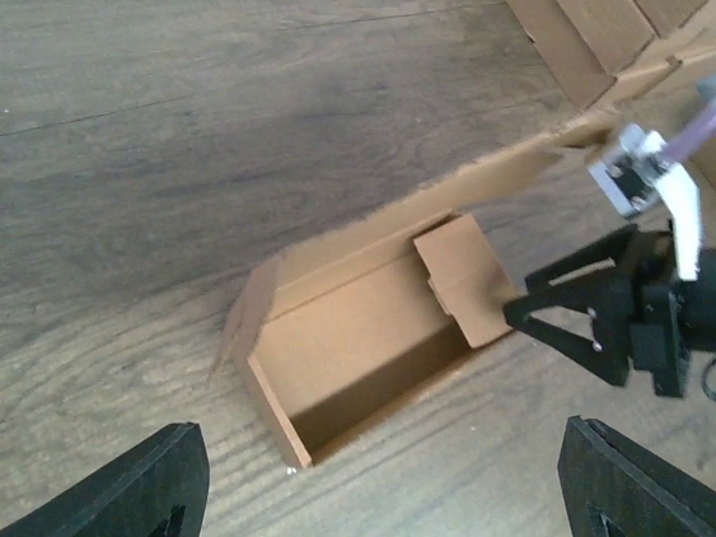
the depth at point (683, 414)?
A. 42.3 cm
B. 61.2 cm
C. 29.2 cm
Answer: A
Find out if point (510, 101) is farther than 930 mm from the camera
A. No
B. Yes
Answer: A
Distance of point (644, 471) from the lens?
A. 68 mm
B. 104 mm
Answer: A
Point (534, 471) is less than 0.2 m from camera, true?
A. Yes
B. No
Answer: B
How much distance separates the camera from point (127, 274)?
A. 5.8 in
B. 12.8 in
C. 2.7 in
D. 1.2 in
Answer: B
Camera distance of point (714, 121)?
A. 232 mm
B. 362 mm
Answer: A
